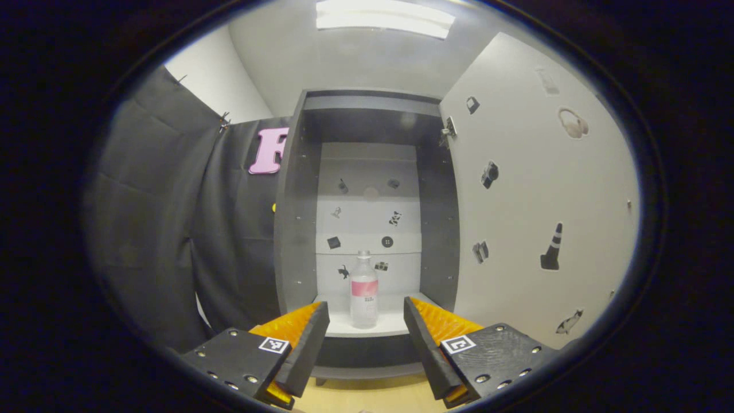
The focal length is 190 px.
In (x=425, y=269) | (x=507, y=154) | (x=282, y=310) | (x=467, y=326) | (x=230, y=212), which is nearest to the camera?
(x=467, y=326)

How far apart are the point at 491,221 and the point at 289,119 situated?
1.189 meters

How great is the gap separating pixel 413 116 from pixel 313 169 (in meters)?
0.354

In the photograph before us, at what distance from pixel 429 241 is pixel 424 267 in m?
0.111

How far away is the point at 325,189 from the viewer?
650mm

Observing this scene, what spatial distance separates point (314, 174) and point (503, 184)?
0.521 meters

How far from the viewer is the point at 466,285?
29.3cm

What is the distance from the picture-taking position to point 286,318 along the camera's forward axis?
0.326 feet

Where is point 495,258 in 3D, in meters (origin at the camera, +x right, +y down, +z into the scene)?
(0.203, 0.088, 0.227)

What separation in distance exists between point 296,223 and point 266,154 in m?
0.727

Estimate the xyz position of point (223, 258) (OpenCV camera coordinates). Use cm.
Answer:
(-70.7, 27.8, 68.0)

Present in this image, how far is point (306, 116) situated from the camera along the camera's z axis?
1.363ft

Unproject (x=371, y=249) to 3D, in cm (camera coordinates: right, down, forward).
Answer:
(1.7, 15.3, 60.5)

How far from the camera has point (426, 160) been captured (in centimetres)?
58.3

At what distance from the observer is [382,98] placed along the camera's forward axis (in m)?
0.414

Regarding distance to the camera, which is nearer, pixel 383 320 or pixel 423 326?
pixel 423 326

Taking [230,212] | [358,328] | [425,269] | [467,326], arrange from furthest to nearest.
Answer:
[230,212]
[425,269]
[358,328]
[467,326]

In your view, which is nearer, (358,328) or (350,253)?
(358,328)

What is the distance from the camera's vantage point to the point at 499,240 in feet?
0.729

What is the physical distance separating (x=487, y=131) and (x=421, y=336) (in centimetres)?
33.4

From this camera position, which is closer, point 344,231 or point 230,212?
point 344,231

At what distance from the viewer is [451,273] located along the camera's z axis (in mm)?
390

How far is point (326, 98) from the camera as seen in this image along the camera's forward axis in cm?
40.1
